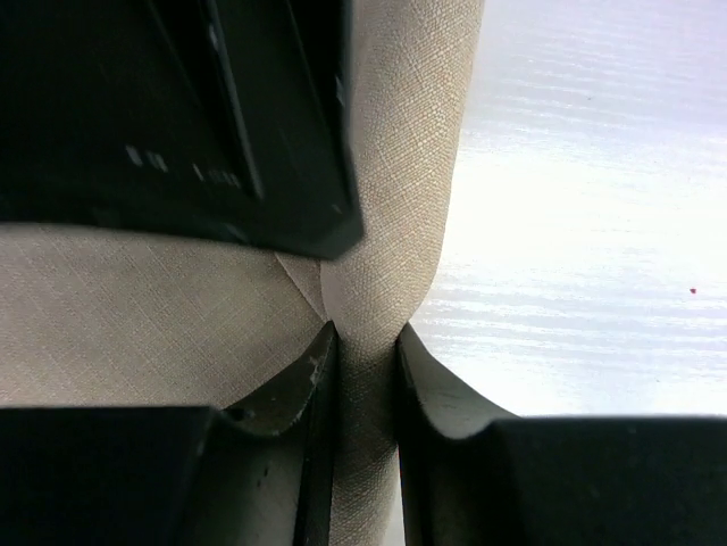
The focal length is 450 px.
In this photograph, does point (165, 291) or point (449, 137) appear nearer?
point (449, 137)

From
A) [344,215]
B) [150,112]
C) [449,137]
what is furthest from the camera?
[449,137]

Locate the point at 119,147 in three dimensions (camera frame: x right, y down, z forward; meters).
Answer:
(-0.034, -0.017, 0.060)

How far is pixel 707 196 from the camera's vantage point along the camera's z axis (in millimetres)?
159

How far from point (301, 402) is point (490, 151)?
0.113m

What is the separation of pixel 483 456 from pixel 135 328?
0.144 metres

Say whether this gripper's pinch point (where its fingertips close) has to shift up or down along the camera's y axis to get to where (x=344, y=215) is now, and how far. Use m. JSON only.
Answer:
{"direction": "up", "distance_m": 0.032}

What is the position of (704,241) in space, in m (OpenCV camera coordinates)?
(0.121, -0.012, 0.159)

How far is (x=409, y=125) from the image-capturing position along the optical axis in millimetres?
124

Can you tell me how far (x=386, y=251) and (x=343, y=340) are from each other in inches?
1.16

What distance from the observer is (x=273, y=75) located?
0.242 ft

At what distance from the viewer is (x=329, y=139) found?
0.289 feet

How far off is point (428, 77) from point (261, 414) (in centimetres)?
9.8

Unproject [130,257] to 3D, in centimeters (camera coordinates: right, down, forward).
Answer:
(-8.3, -0.6, 15.3)

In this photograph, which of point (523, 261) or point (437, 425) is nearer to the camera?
point (437, 425)

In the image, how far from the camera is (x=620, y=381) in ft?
0.522

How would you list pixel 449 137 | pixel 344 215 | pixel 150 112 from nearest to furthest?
pixel 150 112 → pixel 344 215 → pixel 449 137

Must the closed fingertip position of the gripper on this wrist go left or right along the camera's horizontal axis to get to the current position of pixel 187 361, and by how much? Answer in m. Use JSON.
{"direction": "left", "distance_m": 0.062}

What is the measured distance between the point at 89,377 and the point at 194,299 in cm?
4.6

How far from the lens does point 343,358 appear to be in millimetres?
133

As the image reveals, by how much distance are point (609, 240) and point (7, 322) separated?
0.213 meters

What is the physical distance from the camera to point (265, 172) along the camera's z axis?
3.10 inches

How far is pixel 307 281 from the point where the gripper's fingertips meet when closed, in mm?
26

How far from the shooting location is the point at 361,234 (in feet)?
0.351

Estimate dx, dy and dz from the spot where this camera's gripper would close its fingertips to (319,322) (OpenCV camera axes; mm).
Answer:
(-16, -2, 6)

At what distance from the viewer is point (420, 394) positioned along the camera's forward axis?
90mm

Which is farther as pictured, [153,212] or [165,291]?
[165,291]
